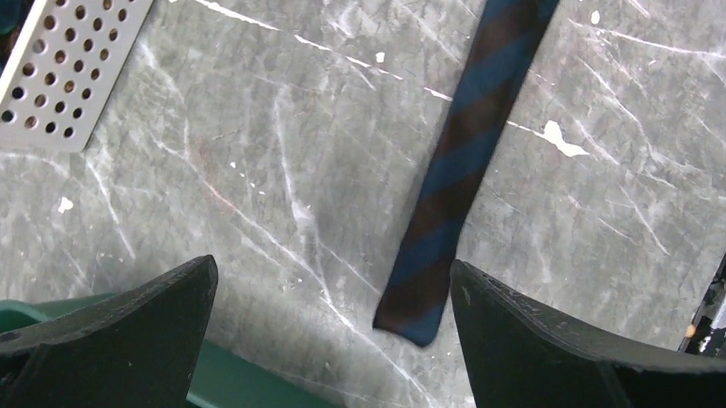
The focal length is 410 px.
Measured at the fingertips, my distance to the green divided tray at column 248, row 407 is twelve centimetres.
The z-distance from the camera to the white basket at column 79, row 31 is twenty-five centimetres.
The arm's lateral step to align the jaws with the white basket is sixteen centimetres left.
